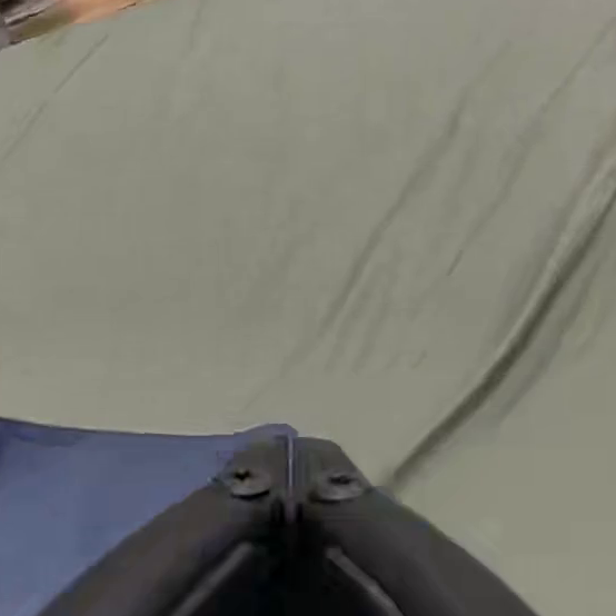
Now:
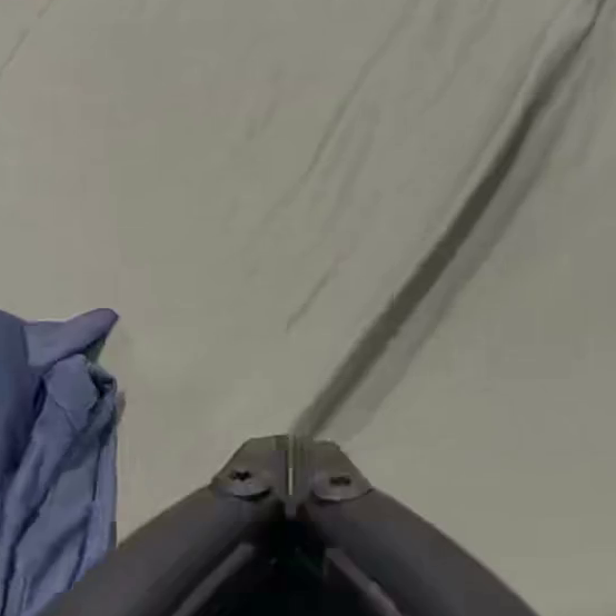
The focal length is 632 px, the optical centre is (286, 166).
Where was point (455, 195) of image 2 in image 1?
[472, 370]
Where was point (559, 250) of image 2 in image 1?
[568, 437]
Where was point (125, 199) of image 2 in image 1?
[141, 323]
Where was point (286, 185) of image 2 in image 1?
[306, 335]
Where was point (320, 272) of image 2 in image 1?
[338, 434]
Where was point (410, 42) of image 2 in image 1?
[435, 195]
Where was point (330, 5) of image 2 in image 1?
[356, 138]
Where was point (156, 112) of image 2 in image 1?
[174, 231]
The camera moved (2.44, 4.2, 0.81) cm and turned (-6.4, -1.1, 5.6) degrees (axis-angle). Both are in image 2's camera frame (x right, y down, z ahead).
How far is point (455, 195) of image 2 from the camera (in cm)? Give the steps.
Match in image 1: (472, 370)
Lens distortion: too large to triangulate
Depth ≈ 27.6 cm
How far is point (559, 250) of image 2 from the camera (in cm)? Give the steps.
Match in image 1: (568, 437)
Lens distortion: too large to triangulate
Depth ≈ 23.3 cm
